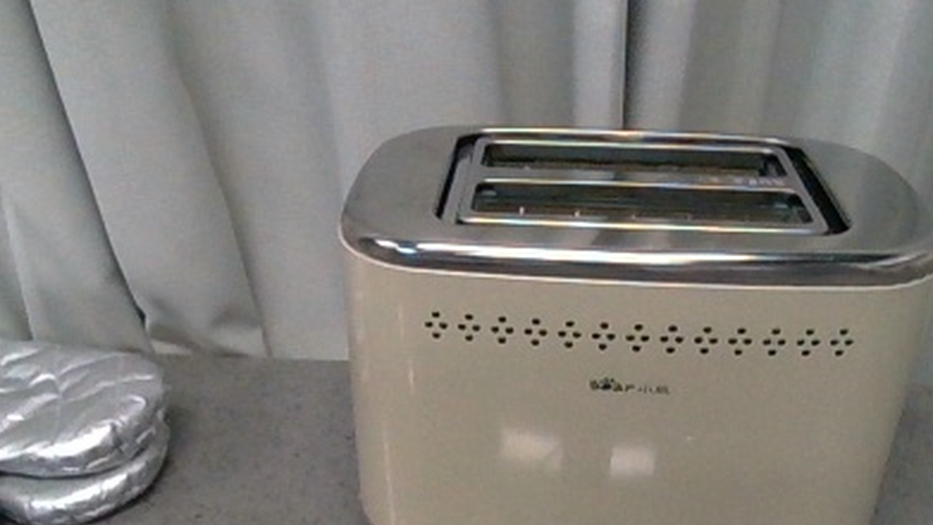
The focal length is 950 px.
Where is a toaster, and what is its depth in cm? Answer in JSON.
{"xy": [643, 371], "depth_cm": 38.7}
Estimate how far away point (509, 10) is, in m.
0.55
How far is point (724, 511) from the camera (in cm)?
42.4
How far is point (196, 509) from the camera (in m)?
0.51
